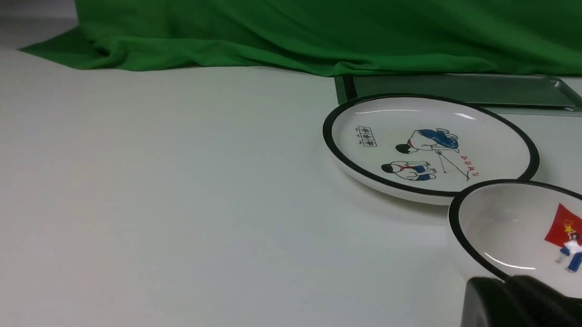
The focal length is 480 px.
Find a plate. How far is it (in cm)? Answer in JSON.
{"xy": [421, 146], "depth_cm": 45.5}
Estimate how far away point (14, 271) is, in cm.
30.4
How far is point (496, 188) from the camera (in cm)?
32.1
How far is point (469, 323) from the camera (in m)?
0.110
